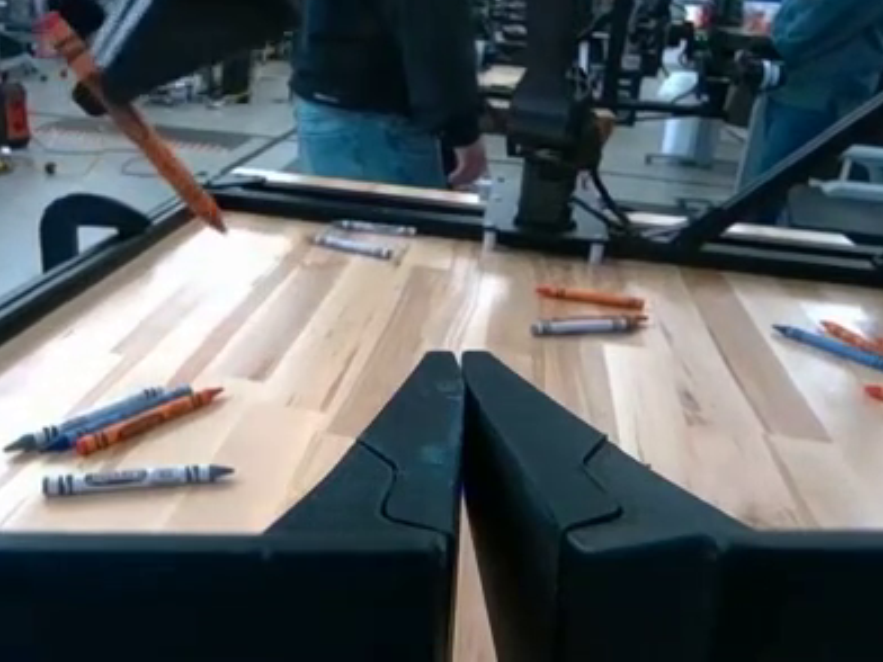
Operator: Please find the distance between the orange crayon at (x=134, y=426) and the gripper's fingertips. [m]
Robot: 0.350 m away.
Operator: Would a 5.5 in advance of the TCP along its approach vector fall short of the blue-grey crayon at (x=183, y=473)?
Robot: yes
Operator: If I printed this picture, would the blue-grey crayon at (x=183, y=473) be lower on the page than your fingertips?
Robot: Yes.
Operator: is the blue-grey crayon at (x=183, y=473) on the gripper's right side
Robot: no
